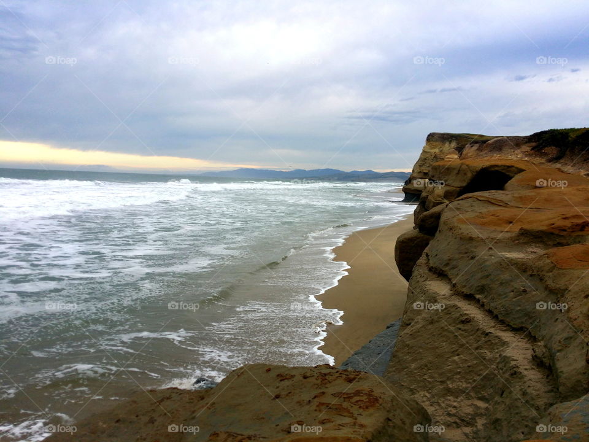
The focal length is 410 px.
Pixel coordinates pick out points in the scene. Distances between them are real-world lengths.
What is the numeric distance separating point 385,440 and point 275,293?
18.2 feet

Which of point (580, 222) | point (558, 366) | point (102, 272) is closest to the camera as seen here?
point (558, 366)

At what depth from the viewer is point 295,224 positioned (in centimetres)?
1672

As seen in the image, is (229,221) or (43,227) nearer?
(43,227)

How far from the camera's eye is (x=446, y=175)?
7.54 meters

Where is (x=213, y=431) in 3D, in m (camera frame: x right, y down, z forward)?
(-0.49, 1.27, 2.47)

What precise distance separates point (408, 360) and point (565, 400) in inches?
56.4

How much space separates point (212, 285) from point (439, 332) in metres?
5.03

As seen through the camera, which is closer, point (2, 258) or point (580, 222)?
point (580, 222)

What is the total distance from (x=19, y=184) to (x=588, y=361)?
1511 inches

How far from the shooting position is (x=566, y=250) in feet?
10.7

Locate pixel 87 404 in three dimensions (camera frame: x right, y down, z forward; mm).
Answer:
(-2022, 1788, 3979)

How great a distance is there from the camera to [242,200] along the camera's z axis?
31203mm

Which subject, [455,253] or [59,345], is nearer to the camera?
[455,253]

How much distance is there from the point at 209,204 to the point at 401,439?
25515 millimetres

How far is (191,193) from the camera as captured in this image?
3791cm

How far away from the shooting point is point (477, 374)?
121 inches

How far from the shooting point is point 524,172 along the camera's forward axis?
6.15 m

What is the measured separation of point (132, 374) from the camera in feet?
14.9

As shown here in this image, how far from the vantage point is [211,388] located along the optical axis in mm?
3094

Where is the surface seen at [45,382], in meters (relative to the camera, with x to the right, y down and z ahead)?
(-2.63, 1.71, 4.31)

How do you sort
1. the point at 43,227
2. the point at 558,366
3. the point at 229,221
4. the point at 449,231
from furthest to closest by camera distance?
1. the point at 229,221
2. the point at 43,227
3. the point at 449,231
4. the point at 558,366

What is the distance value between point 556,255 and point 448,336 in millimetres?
1079
